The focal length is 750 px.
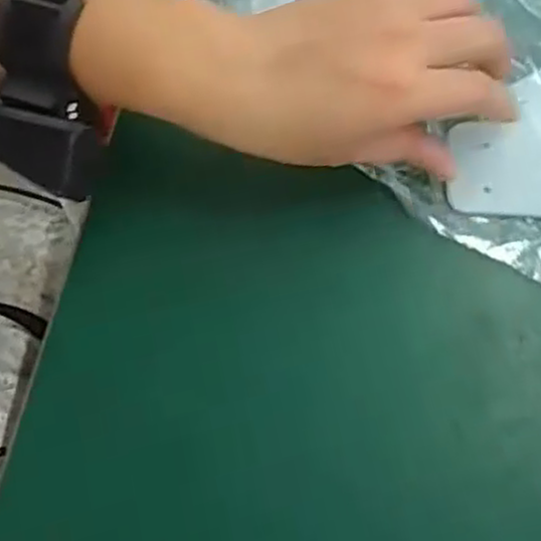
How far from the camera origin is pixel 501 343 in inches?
13.27

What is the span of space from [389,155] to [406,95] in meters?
0.039

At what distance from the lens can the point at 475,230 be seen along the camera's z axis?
0.347 metres

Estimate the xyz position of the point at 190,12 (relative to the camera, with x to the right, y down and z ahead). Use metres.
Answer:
(-0.031, -0.102, 0.286)

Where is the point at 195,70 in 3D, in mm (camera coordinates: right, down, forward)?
(-28, -77, 281)

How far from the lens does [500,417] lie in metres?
0.335

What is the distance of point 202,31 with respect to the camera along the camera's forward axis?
0.929 feet

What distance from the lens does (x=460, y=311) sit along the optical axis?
34.6cm

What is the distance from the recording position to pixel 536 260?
1.124 ft

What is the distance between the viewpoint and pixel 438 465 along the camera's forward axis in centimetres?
34.7

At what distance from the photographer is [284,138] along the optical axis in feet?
0.968

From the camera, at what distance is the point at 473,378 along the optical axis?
0.344m

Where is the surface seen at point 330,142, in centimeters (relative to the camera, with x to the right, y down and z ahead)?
(2.4, -5.1, 29.4)
